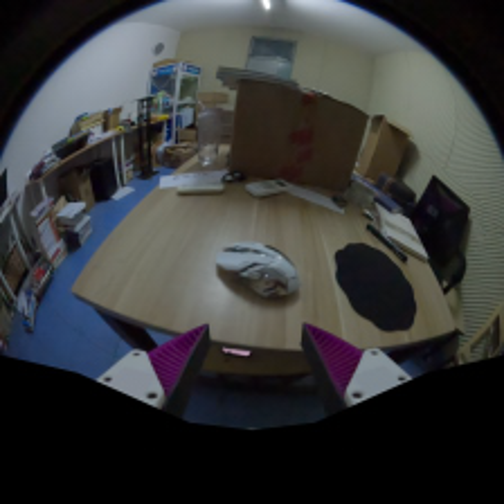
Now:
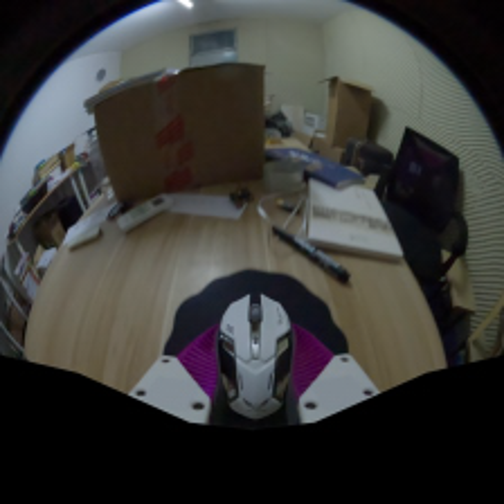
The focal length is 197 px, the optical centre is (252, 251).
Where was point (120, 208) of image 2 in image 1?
[237, 176]
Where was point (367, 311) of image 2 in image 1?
[416, 278]
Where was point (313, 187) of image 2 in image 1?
[379, 208]
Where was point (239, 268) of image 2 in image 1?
[358, 241]
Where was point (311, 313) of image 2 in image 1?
[396, 271]
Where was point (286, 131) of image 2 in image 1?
hidden
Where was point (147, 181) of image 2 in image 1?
[267, 164]
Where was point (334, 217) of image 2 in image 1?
[395, 228]
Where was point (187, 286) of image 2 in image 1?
[334, 244]
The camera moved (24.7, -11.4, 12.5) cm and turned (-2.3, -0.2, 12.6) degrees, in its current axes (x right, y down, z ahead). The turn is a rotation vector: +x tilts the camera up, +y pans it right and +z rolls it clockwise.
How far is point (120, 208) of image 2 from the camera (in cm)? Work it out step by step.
In image 1: (237, 176)
Lens distortion: too large to triangulate
Depth by eye ≈ 40.7 cm
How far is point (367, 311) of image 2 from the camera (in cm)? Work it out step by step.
In image 1: (416, 278)
Lens distortion: too large to triangulate
Depth by eye ≈ 21.2 cm
